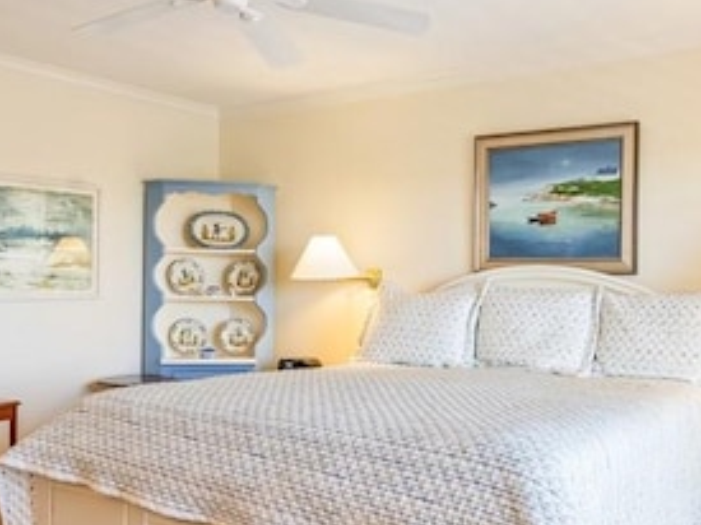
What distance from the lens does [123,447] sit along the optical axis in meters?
2.86

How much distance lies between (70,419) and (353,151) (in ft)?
9.03

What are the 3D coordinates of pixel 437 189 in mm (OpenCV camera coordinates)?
(532, -433, 4838)

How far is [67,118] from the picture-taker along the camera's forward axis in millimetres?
5069

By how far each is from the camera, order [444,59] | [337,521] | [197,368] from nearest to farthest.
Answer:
[337,521]
[444,59]
[197,368]

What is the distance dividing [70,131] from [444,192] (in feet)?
7.54

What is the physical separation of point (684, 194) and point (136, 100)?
11.4 ft

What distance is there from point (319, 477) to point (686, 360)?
1892 mm

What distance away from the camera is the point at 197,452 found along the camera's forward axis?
267cm

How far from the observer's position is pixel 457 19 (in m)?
3.82

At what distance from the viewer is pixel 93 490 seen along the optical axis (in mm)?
2973

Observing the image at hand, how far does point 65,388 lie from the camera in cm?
504

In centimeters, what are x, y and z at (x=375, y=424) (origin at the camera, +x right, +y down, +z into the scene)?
(8, 49, 243)

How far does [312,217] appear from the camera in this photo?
5466 mm

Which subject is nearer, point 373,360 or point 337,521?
point 337,521

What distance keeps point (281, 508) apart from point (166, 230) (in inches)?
138

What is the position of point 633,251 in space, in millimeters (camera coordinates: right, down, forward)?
(1464, -58, 4063)

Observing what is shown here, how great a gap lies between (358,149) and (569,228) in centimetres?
158

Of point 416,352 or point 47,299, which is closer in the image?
point 416,352

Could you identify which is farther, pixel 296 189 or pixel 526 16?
pixel 296 189

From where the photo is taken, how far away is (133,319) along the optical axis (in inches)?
213

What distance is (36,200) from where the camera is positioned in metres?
4.89

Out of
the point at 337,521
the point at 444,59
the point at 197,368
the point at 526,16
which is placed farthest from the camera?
the point at 197,368
